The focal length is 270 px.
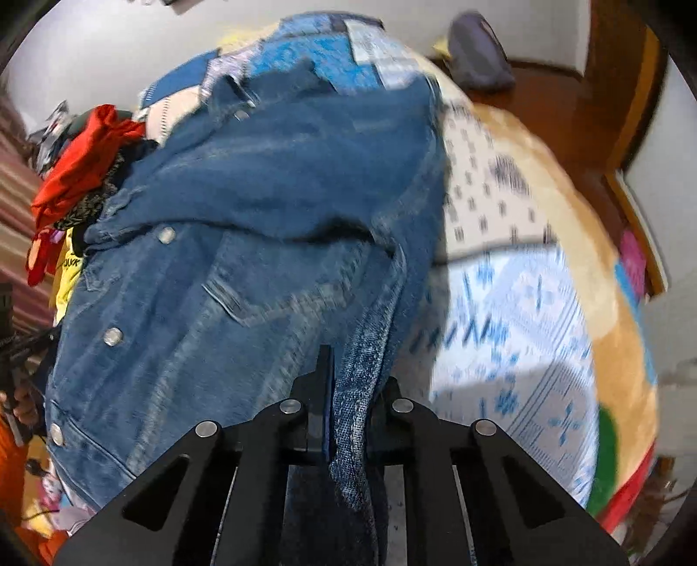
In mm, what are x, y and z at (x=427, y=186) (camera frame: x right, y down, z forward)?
(59, -69, 167)

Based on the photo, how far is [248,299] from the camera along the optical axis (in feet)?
0.550

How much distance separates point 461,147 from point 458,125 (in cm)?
4.2

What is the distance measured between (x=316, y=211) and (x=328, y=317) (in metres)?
0.076

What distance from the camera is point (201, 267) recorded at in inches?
7.45

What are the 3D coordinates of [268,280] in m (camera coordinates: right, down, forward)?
(-0.048, -0.005, 0.174)

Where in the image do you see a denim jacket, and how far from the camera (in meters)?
(262, 209), 0.193 meters

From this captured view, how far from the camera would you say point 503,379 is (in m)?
0.114

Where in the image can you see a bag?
(477,56)

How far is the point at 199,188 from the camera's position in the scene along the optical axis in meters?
0.211

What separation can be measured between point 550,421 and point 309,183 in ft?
0.720

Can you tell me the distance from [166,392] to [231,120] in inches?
12.00

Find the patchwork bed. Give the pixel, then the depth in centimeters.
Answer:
[513, 305], 13.0 centimeters

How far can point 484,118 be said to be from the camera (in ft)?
0.726

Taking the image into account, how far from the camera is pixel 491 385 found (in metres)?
0.115

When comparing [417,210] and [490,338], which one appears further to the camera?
[417,210]

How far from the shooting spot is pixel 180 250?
0.197 metres

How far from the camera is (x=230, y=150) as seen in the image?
0.234 metres

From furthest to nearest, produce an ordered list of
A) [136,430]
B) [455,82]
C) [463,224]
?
[455,82], [463,224], [136,430]

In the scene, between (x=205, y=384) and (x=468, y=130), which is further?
(x=468, y=130)
